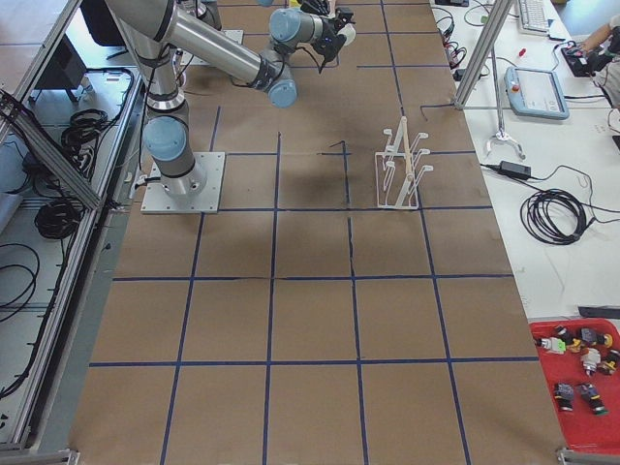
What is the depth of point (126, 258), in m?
1.097
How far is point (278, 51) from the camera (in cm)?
98.6
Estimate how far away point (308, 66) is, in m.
1.538
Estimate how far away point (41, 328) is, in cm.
163.5
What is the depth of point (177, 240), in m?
1.126
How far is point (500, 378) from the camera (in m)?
0.919
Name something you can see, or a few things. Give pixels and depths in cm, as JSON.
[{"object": "coiled black cable", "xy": [552, 216], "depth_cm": 123.0}, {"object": "metal claw tool", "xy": [501, 136], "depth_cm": 140.8}, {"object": "aluminium frame post", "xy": [496, 18], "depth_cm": 110.1}, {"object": "blue teach pendant", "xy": [532, 92], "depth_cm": 151.8}, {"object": "white keyboard", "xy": [542, 19], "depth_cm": 177.0}, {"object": "red parts bin", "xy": [573, 354], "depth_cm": 100.8}]
